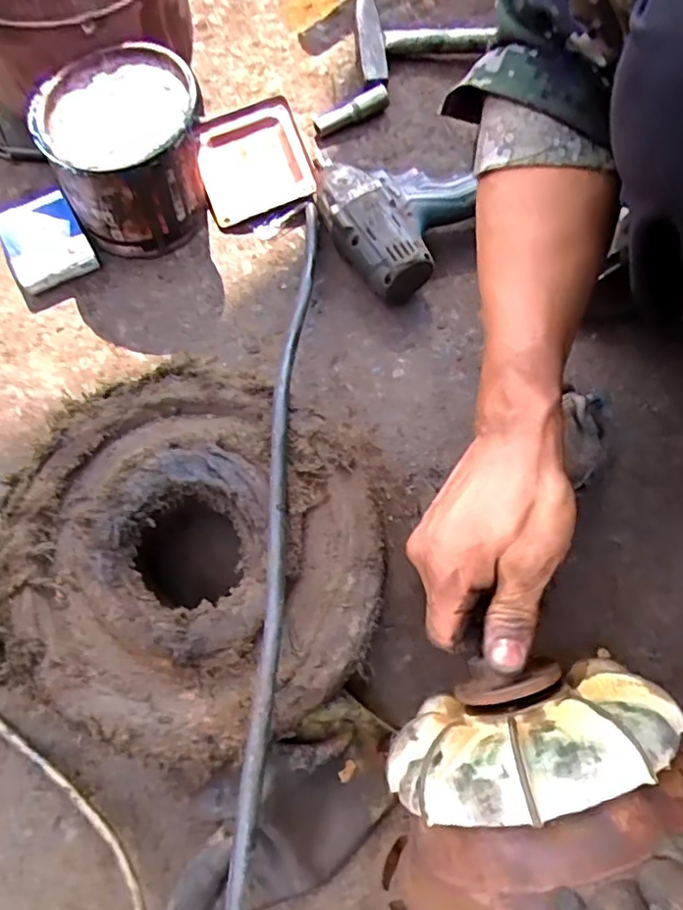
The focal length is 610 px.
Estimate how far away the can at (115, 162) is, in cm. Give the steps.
Opposite edges: (124, 42), (124, 258)
Real span ≈ 18.6 cm
Span in the image = 258 - 42 = 216 px
Distance from the camera = focal length * real span / span in the image = 610 * 18.6 / 216 = 52.5 cm
